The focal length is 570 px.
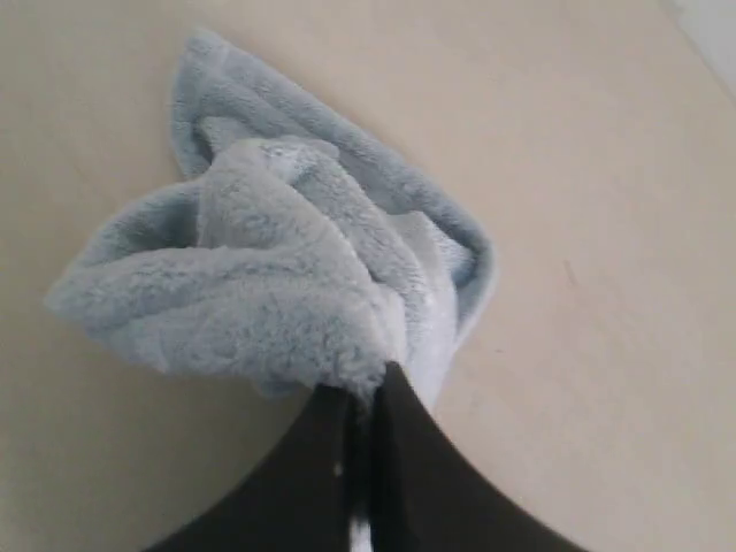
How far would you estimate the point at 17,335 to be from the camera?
29.7 centimetres

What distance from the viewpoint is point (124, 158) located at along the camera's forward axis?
0.326 m

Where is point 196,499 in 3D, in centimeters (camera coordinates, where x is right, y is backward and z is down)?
(-8.8, -29.7, 12.9)

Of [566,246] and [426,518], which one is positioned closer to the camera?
[426,518]

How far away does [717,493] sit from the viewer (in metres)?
0.388

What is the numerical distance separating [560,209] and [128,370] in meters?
0.295

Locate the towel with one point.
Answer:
[289, 277]

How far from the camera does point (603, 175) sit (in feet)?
1.365

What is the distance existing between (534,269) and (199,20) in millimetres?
270

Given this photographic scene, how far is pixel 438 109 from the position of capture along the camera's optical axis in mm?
390

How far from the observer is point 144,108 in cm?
33.5

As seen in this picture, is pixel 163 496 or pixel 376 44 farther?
pixel 376 44

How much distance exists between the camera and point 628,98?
17.31 inches

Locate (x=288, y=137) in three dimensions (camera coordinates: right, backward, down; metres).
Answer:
(-0.046, -0.334, -0.067)

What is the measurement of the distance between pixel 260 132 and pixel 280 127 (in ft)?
0.039

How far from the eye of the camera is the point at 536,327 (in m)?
0.377

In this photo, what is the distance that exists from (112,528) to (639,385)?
0.333 m

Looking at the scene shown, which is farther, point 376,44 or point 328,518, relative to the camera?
point 376,44
